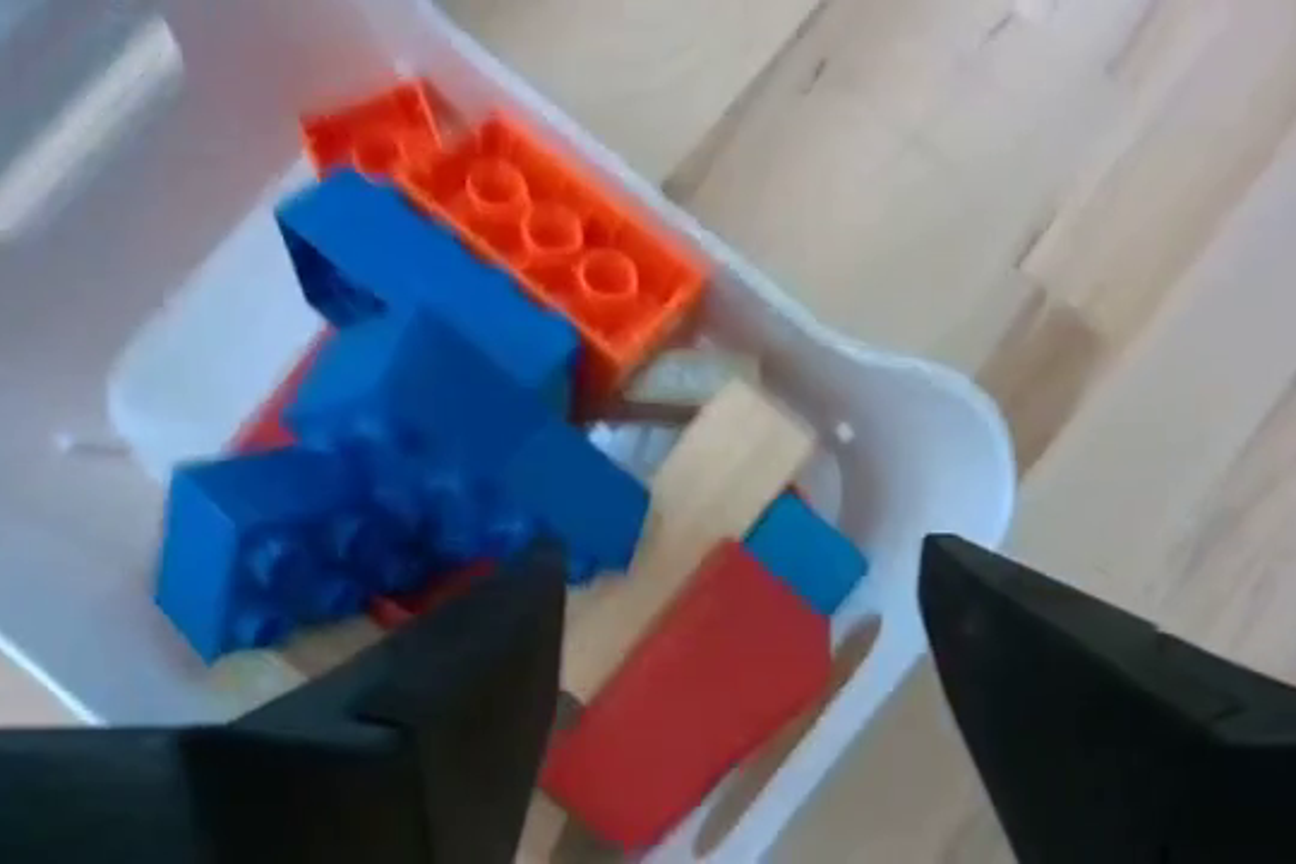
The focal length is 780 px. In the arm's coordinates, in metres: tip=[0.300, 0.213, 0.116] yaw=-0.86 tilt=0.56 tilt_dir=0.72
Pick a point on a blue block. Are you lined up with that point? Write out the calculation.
Blue block: at (802, 550)
Where the gripper would land: (724, 583)
Offset right in the picture ≈ 0.017 m
Offset up in the picture ≈ 0.006 m
Picture right, in the arm's axes = (cos(yaw), sin(yaw)) = (cos(-0.86), sin(-0.86)) = (0.652, -0.758)
Picture up, in the arm's axes = (-sin(yaw), cos(yaw)) = (0.758, 0.652)
Move = offset right * picture right + offset up * picture up = 0.017 * (0.652, -0.758) + 0.006 * (0.758, 0.652) = (0.016, -0.009) m
New position = tip + move = (0.300, 0.213) + (0.016, -0.009) = (0.316, 0.204) m
Length of the move = sqrt(0.016^2 + (-0.009)^2) = 0.018 m
Lined up (within 0.02 m)? 0.018 < 0.02, so yes
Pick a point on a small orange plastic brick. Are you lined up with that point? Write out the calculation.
Small orange plastic brick: at (601, 267)
Where the gripper would land: (724, 583)
Offset right in the picture ≈ -0.025 m
Offset up in the picture ≈ 0.069 m
Picture right, in the arm's axes = (cos(yaw), sin(yaw)) = (cos(-0.86), sin(-0.86)) = (0.652, -0.758)
Picture up, in the arm's axes = (-sin(yaw), cos(yaw)) = (0.758, 0.652)
Move = offset right * picture right + offset up * picture up = -0.025 * (0.652, -0.758) + 0.069 * (0.758, 0.652) = (0.036, 0.064) m
New position = tip + move = (0.300, 0.213) + (0.036, 0.064) = (0.336, 0.277) m
Length of the move = sqrt(0.036^2 + 0.064^2) = 0.073 m
Lined up (within 0.02 m)? 0.073 >= 0.02, so no
